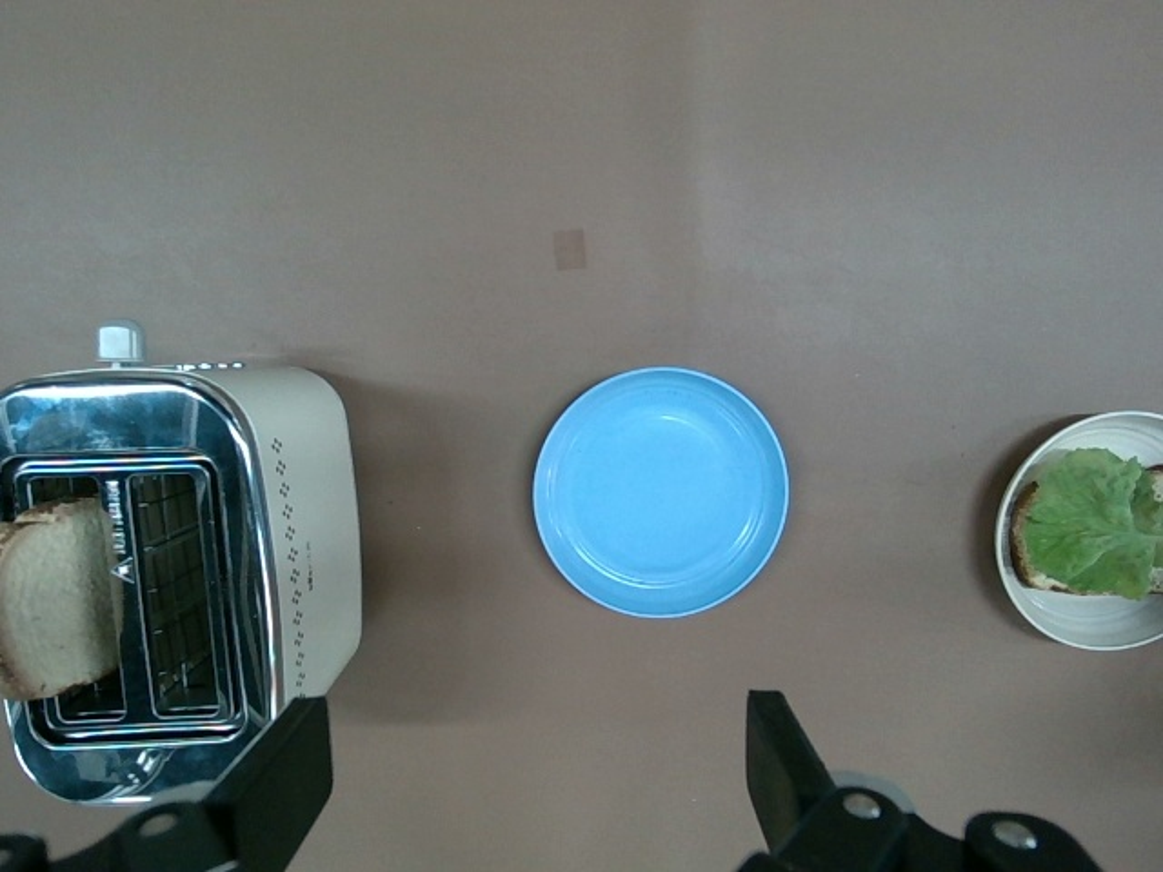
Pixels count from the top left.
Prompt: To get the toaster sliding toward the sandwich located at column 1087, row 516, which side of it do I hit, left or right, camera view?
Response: left

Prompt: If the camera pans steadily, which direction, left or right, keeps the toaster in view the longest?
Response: left

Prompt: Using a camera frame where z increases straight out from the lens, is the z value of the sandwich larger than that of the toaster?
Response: yes

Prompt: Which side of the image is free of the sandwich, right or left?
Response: left

